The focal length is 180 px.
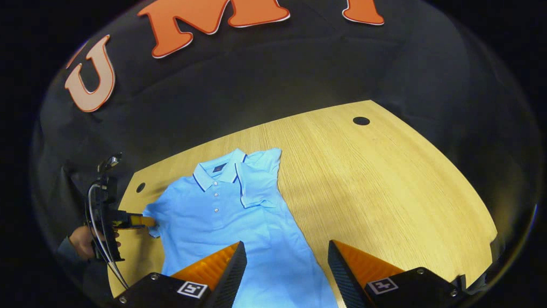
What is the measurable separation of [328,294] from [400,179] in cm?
28.5

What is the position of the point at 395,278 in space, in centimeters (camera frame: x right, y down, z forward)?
(6.4, 7.2, 4.9)

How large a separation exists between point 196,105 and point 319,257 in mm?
529

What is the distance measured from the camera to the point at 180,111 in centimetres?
46.6

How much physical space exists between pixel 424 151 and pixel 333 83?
0.356 metres

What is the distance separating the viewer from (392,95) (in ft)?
1.663

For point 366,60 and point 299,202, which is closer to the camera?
point 299,202

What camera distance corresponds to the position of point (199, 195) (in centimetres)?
39.0

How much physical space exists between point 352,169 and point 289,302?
31.8 cm

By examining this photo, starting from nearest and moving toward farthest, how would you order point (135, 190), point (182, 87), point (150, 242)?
point (150, 242)
point (182, 87)
point (135, 190)

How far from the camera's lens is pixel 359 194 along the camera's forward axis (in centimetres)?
29.0

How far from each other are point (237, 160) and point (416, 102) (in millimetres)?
659

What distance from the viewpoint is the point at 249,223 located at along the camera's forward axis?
0.297 metres

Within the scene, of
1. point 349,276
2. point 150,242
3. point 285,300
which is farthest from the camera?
point 150,242

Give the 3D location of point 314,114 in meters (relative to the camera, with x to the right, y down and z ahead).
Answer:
(0.139, -0.156, 0.569)

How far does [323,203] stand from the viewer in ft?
0.978

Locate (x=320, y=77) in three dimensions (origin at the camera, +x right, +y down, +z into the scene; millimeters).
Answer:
(138, -269, 464)

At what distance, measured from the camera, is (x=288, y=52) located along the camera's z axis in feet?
1.267

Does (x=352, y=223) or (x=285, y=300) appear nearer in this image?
(x=285, y=300)

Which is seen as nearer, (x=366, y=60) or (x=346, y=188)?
(x=346, y=188)

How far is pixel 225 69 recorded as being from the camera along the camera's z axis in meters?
0.395

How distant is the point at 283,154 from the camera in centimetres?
44.3

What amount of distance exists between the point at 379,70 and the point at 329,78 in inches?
7.74
